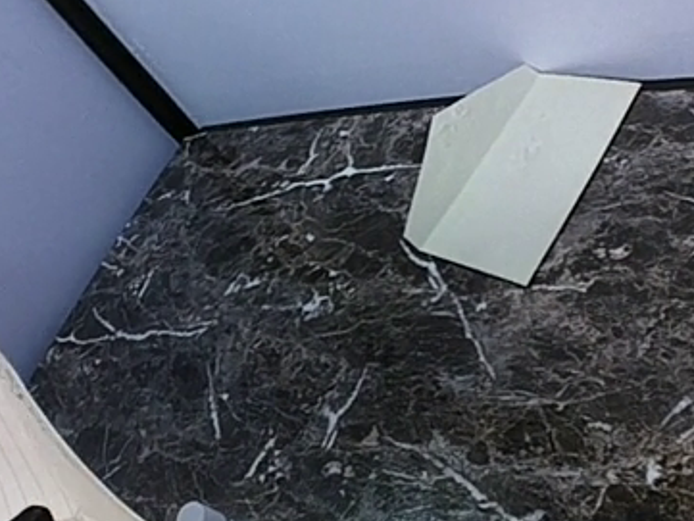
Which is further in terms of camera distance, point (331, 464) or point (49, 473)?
point (331, 464)

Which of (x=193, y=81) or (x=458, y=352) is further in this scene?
(x=193, y=81)

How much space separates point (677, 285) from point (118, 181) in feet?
2.483

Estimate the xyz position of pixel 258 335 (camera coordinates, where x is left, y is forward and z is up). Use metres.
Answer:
(0.080, 0.593, -0.068)

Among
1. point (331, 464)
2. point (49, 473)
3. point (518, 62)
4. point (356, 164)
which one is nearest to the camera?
point (49, 473)

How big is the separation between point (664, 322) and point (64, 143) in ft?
2.507

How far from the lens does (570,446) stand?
382 mm

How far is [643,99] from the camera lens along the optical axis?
513 mm

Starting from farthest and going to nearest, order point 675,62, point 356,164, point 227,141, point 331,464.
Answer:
point 227,141
point 356,164
point 675,62
point 331,464

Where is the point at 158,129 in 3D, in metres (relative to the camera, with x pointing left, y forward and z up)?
(0.285, 0.955, 0.196)

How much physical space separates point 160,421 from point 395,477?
259 millimetres

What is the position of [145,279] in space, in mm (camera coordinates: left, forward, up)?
(238, 756, -24)

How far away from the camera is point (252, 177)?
765 mm

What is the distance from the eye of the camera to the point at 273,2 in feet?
2.210

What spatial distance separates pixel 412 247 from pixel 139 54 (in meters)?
0.545

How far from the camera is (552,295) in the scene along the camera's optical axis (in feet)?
1.494

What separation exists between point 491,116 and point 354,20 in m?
0.182

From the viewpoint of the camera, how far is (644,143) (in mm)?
486

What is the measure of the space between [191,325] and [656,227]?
446mm

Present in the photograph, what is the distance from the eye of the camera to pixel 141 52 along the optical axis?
865 millimetres

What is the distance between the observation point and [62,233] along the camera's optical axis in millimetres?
841

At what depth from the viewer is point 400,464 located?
0.438 m

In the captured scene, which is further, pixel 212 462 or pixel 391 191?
pixel 391 191
